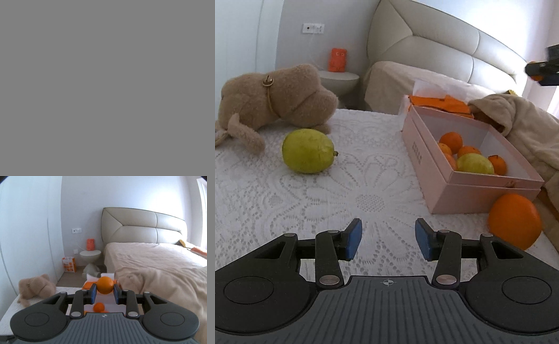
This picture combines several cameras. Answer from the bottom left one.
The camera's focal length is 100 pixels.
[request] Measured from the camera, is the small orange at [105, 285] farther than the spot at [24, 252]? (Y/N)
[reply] N.
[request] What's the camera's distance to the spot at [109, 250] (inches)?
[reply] 43.6 inches, roughly.
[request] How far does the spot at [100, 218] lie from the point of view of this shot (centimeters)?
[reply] 144.1 centimeters or so.
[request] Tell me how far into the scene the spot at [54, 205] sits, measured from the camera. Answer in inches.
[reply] Close to 43.3 inches.
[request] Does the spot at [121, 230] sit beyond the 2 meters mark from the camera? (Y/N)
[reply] N.
